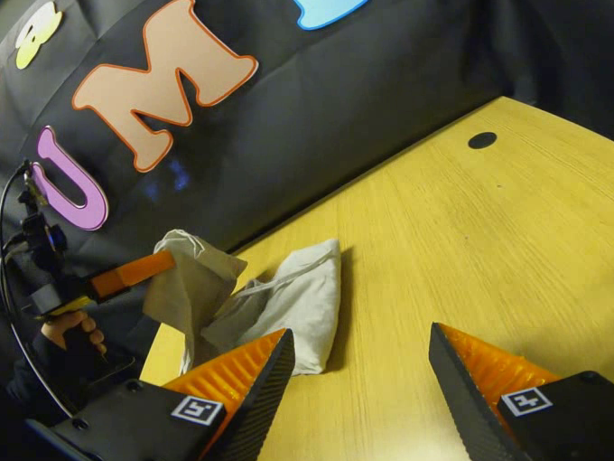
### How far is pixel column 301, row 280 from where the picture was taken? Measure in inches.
15.8in

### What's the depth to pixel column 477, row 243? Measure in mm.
297mm

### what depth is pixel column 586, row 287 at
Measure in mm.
166mm

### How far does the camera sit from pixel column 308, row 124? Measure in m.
0.562m

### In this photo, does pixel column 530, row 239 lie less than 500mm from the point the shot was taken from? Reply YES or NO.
YES

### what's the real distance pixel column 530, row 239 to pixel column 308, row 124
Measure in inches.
18.7in

